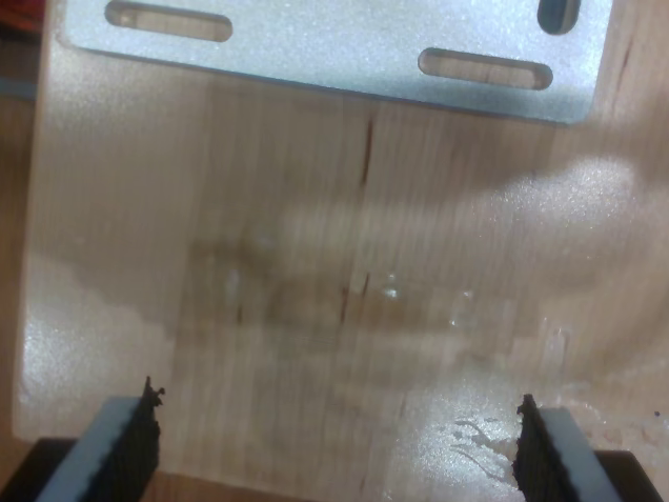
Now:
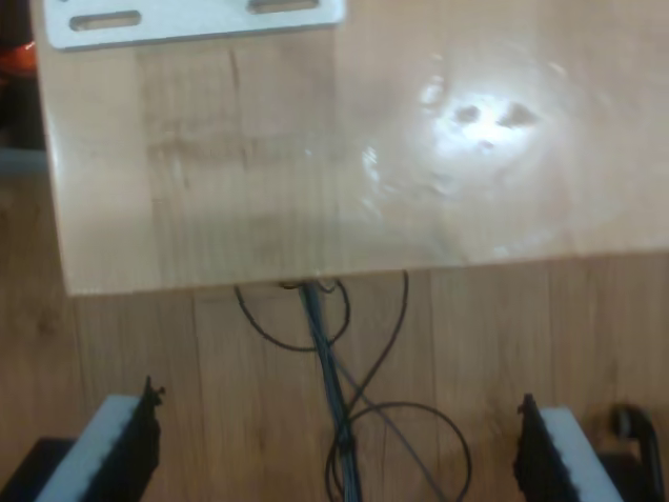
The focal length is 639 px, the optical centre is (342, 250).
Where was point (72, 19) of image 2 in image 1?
[111, 3]
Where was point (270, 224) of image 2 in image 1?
[358, 411]
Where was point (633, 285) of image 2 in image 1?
out of view
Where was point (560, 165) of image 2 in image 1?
out of view
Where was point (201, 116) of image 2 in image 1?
[291, 215]
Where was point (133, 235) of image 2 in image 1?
[133, 370]
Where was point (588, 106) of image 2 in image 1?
out of view
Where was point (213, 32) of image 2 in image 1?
[350, 85]
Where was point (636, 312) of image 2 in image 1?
out of view
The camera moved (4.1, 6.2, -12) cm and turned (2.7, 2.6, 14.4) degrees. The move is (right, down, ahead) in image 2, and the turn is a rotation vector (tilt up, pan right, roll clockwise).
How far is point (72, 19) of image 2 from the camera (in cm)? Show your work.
In image 1: (111, 3)
Lens distortion: small
Without the rotation = (111, 3) rotated by (-2.7, -2.6, -14.4) degrees = (30, 101)
Parallax in y = 101 - 19 = 82 px
Pixels from centre = 101 - 250 = -149 px
Depth = (focal length * move down - pixels from centre * move ahead) / parallax = (639 * 6.2 - (-149) * (-12)) / 82 = (3961.8 - 1788) / 82 = 2173.8 / 82 = 26.5 cm
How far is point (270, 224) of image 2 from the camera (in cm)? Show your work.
In image 1: (358, 411)
Lens distortion: small
Without the rotation = (358, 411) rotated by (-2.7, -2.6, -14.4) degrees = (373, 437)
Parallax in y = 437 - 224 = 213 px
Pixels from centre = 437 - 250 = 187 px
Depth = (focal length * move down - pixels from centre * move ahead) / parallax = (639 * 6.2 - 187 * (-12)) / 213 = (3961.8 - (-2244)) / 213 = 6205.8 / 213 = 29.1 cm
